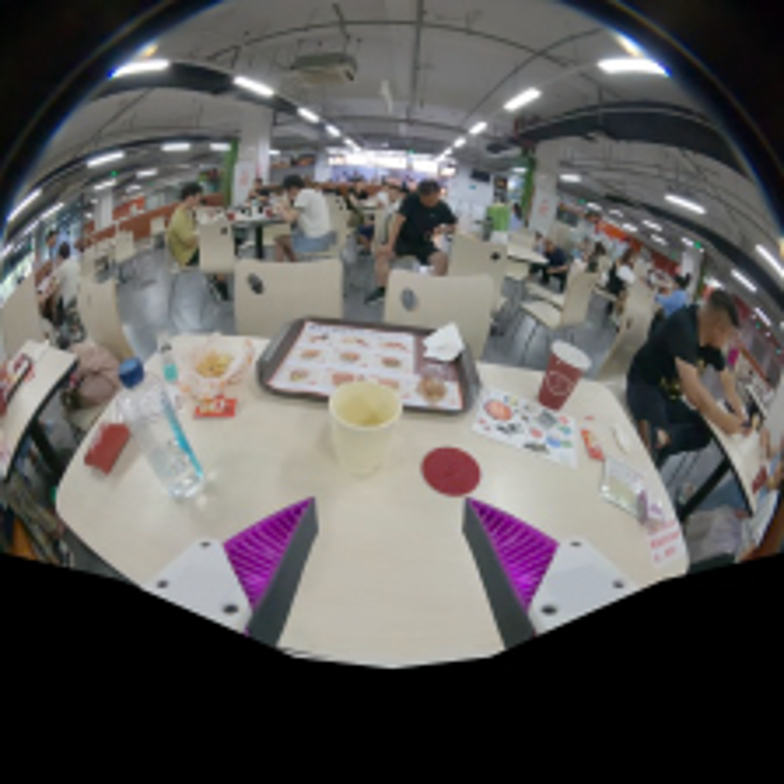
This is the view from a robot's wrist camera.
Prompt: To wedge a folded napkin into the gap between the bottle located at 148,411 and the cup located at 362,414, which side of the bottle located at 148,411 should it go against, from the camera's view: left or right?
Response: right

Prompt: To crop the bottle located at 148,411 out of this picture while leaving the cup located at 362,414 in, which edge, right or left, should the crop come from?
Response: left

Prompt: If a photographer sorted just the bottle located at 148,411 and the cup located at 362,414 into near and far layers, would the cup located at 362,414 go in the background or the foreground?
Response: the background

